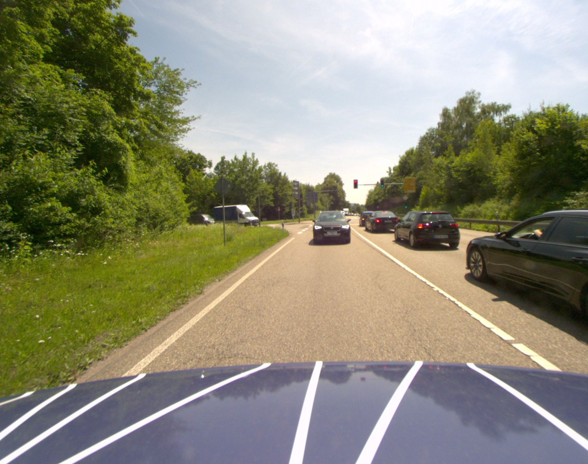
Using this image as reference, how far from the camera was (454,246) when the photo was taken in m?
10.4

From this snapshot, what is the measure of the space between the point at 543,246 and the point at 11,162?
11568 mm

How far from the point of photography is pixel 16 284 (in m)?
6.43

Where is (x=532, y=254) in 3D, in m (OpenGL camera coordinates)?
(4.08, -0.38, -4.69)

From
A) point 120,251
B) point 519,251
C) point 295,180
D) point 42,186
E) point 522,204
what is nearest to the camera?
point 519,251

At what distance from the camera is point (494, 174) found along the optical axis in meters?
26.8

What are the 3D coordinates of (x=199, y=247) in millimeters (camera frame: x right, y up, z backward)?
(-4066, -645, -13500)

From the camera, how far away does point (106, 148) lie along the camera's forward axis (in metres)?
10.7

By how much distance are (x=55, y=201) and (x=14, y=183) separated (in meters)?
0.92

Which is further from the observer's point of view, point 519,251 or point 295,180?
point 295,180

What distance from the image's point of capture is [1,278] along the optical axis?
6.48 m

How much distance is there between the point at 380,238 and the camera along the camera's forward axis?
1681cm

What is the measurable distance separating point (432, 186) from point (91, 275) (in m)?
45.4

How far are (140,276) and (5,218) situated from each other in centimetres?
300

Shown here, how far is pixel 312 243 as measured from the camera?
608 inches

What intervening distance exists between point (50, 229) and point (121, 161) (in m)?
3.94

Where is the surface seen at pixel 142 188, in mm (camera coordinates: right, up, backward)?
(-6790, 2034, -14003)

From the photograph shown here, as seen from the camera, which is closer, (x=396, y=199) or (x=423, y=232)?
(x=423, y=232)

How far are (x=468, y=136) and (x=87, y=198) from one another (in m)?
53.3

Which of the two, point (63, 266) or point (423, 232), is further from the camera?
point (423, 232)

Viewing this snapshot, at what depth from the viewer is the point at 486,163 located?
28.2 m

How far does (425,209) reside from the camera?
39.3 metres

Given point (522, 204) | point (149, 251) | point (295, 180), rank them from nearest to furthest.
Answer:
point (149, 251) → point (522, 204) → point (295, 180)
